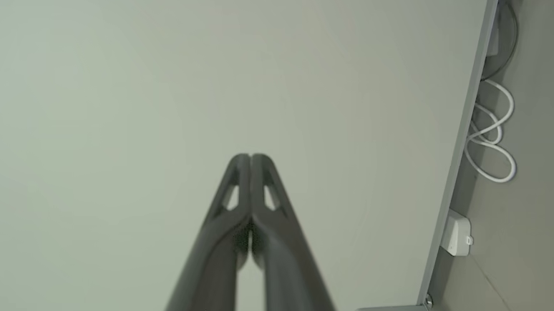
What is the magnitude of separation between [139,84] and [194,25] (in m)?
0.149

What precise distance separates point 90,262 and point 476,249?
89.8 cm

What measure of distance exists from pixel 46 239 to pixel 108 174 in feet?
0.810

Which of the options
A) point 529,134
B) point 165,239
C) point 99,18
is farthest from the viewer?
point 165,239

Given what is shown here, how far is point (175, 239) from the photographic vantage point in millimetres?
799

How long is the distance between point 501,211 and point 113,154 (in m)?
0.798

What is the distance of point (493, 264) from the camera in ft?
2.521

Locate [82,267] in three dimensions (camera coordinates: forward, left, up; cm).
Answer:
(81.8, 46.8, -27.0)

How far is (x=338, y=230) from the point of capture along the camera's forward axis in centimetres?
82.5

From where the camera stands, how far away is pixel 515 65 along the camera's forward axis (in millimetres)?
677

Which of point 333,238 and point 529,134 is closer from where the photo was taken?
point 529,134

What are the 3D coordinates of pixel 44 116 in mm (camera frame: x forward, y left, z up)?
(642, 449, 75)

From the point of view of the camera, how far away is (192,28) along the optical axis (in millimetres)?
596

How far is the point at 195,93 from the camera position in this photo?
64.9cm

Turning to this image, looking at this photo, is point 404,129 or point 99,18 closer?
point 99,18

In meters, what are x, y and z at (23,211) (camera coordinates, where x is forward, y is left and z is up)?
(0.734, 0.558, -0.124)

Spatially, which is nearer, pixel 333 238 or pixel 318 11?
pixel 318 11

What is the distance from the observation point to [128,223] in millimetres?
770

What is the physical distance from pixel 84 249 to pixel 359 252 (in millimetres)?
649

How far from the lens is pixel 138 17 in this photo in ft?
1.900

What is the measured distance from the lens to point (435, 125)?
28.38 inches

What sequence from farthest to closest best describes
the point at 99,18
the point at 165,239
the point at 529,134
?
the point at 165,239 → the point at 529,134 → the point at 99,18

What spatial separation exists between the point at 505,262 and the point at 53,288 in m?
1.033
